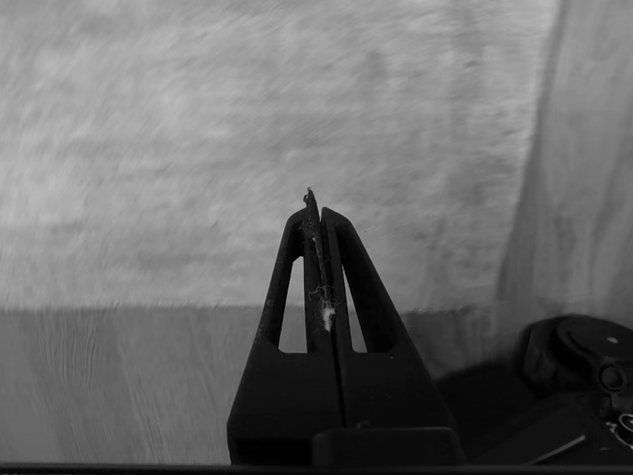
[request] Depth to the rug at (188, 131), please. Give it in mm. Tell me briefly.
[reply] Maybe 437mm.
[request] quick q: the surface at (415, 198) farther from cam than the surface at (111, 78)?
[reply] yep
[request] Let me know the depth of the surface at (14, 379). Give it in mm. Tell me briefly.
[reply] Approximately 569mm.
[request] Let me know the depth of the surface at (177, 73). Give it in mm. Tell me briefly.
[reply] I'd say 414mm.
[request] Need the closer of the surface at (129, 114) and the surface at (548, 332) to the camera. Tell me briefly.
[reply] The surface at (129, 114) is nearer.
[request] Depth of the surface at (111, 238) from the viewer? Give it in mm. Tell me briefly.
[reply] 482mm or so.
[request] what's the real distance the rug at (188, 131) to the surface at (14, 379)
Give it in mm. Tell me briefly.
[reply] Approximately 452mm.
